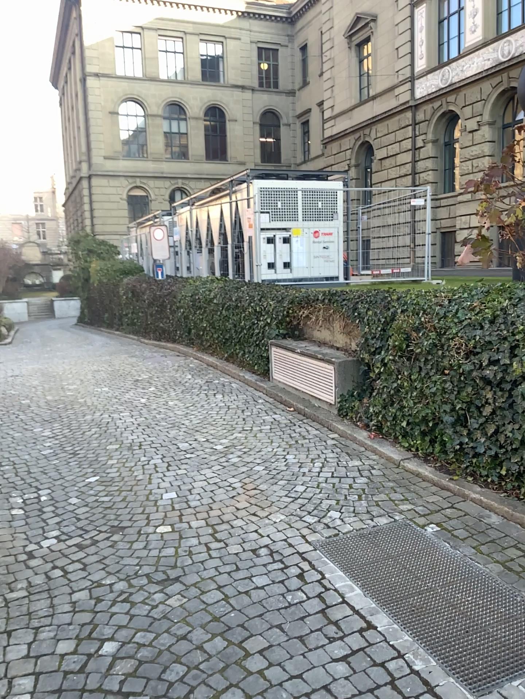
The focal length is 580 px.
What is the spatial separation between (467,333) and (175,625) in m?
2.67

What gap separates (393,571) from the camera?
2988 millimetres

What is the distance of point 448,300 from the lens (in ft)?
14.4

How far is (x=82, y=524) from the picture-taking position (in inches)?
145

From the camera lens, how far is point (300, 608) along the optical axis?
2715mm

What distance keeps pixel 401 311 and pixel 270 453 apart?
161 cm

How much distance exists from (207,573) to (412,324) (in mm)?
2490

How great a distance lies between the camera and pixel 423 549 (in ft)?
10.4

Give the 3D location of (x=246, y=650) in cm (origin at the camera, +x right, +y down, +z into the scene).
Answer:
(-6, 130, 245)

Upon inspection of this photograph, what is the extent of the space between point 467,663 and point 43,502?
291 centimetres

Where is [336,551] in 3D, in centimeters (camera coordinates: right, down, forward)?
(41, 116, 321)

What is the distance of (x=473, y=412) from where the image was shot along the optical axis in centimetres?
397

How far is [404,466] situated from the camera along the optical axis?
4.40 meters

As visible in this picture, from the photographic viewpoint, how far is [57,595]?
2908mm

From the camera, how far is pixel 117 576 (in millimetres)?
3066

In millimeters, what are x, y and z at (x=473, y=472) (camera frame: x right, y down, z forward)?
(1432, 884, 3941)

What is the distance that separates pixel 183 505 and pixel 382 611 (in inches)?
66.2
